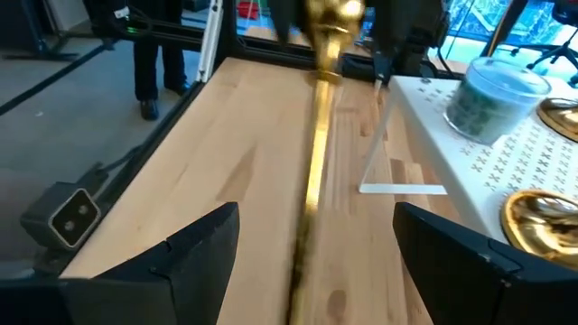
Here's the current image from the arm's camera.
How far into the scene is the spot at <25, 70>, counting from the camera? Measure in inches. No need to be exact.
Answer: The camera is 80 in from the spot at <25, 70>.
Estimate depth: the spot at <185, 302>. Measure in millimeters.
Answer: 64 mm.
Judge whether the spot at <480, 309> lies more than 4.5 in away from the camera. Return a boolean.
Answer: False
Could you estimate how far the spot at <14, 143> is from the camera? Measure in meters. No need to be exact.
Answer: Close to 1.54 m.
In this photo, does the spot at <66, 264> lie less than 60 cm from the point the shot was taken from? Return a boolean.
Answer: True
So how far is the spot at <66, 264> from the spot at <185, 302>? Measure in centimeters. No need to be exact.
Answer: It's about 28 cm.
